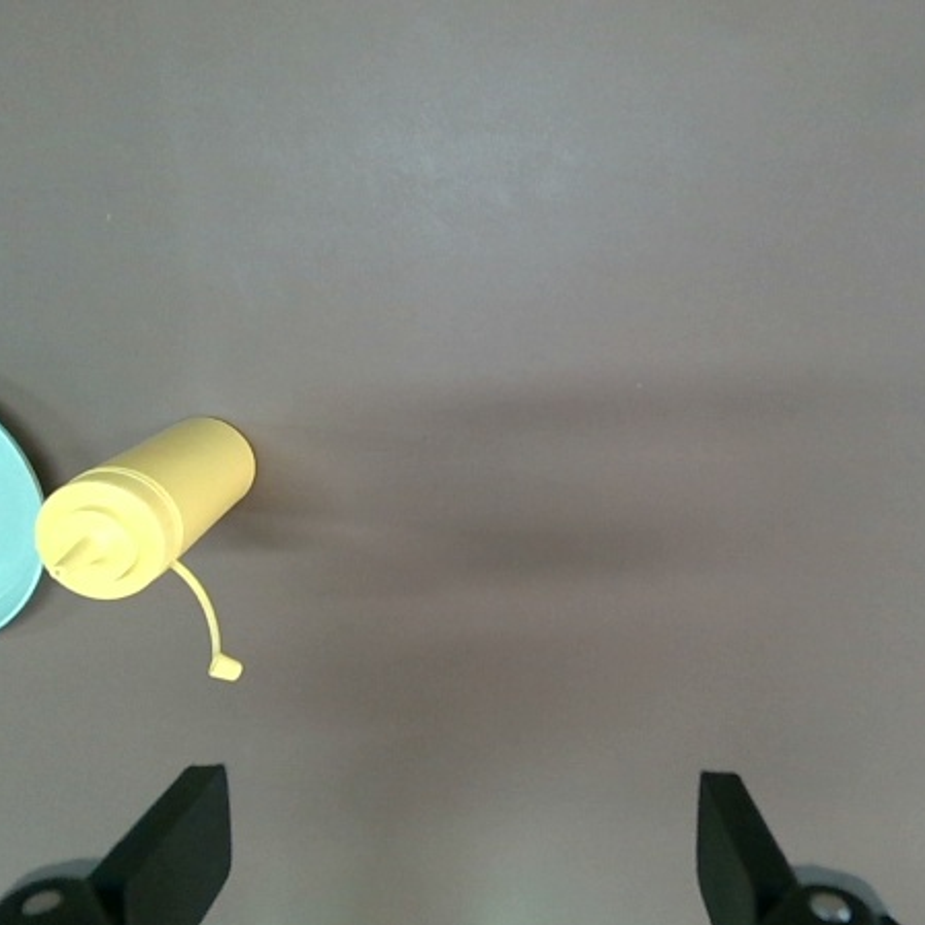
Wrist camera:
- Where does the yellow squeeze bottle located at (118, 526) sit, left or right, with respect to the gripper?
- Left for the yellow squeeze bottle located at (118, 526).
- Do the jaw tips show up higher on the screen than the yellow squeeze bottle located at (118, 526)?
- No.
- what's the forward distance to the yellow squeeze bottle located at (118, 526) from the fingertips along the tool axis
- Approx. 0.215 m.
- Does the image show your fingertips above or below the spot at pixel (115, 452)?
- In the image, the fingertips are below the spot at pixel (115, 452).
